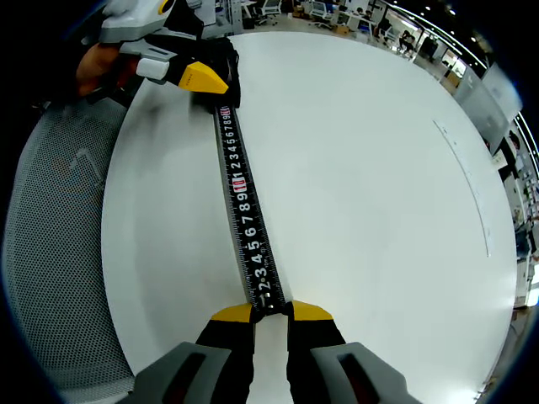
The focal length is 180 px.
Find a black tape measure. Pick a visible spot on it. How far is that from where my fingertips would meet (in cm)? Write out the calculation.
Where the fingertips would meet: pixel (276, 295), depth ≈ 12.5 cm
Black tape measure: pixel (249, 235), depth ≈ 12.0 cm
Forward = object depth - fingertip depth = 12.0 - 12.5 = -0.5 cm
Right of the fingertips ≈ -1.9 cm
Down from the fingertips ≈ -4.7 cm
Straight-line distance = sqrt(forward^2 + right^2 + down^2) = sqrt((-0.5)^2 + (-1.9)^2 + (-4.7)^2) = 5.1 cm
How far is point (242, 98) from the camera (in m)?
0.192
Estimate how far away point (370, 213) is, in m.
0.151
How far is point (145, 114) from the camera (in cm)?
19.1
